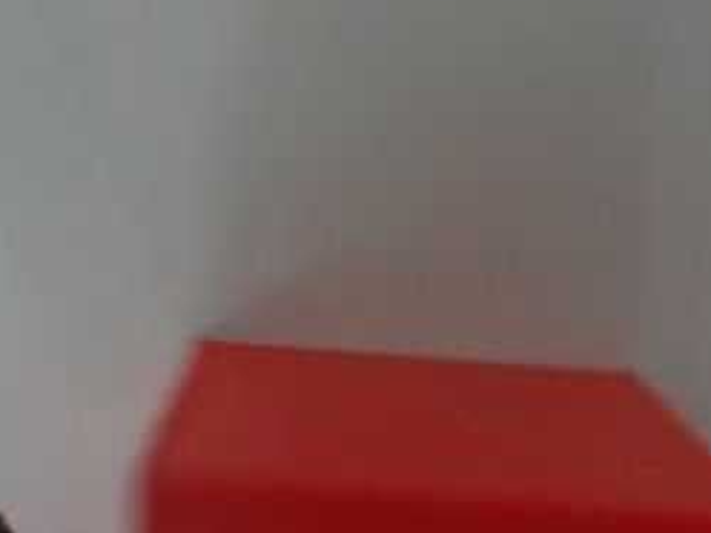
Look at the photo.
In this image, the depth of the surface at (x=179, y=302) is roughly 0.153 m.
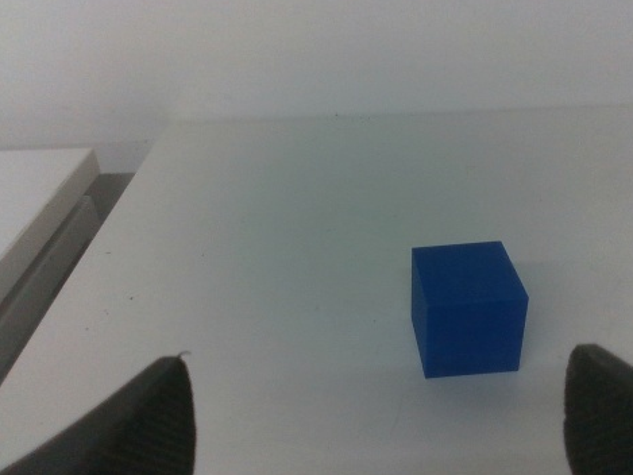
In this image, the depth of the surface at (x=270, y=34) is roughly 0.577 m.
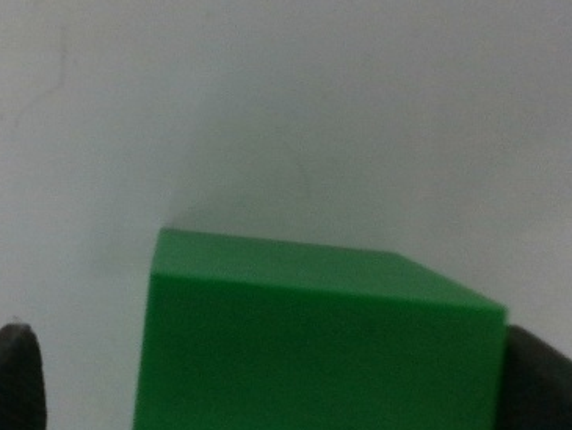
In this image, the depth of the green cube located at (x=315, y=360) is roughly 0.103 m.
